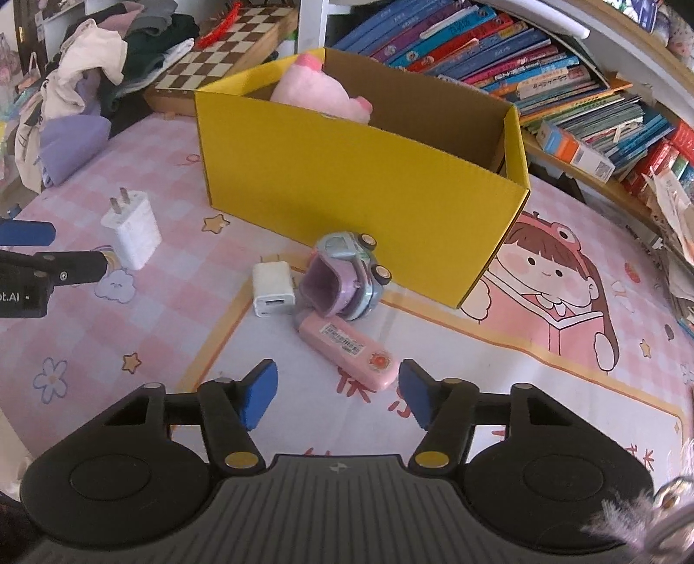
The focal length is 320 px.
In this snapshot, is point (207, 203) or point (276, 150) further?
point (207, 203)

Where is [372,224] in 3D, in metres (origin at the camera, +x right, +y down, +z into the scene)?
(0.024, -0.045, 0.219)

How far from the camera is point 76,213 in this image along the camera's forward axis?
0.270 meters

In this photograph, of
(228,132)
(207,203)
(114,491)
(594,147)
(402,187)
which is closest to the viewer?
(114,491)

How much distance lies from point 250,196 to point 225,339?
0.118m

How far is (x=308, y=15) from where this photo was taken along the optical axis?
371 mm

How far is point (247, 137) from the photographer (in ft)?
0.683

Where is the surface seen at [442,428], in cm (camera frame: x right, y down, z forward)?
(2.5, 3.3, 6.8)

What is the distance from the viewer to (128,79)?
36.0cm

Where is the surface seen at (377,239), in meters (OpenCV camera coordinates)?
(0.029, -0.036, 0.229)

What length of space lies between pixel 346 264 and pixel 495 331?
0.136 metres

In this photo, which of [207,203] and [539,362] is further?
[207,203]

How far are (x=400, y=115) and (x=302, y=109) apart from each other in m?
0.221

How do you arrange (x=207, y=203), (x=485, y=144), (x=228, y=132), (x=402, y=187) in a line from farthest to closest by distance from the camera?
(x=485, y=144), (x=207, y=203), (x=228, y=132), (x=402, y=187)

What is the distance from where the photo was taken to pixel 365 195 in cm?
20.4

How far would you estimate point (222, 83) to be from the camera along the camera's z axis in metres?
0.211

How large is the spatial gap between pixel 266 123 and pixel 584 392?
1.076 feet

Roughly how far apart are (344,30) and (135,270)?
21.23 inches

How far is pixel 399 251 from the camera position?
0.228 metres

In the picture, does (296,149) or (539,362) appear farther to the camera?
(539,362)

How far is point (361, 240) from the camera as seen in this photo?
220 millimetres

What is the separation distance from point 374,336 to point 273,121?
162mm

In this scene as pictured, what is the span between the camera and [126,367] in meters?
0.186
